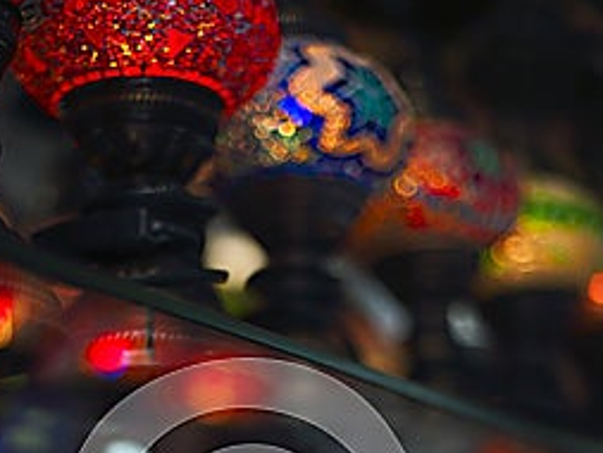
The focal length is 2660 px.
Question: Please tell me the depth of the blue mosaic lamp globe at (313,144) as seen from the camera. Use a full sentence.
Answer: The camera sees the blue mosaic lamp globe at (313,144) at a depth of 180.4 cm.

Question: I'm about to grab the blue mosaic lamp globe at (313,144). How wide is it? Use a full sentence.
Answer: The blue mosaic lamp globe at (313,144) has a width of 14.3 cm.

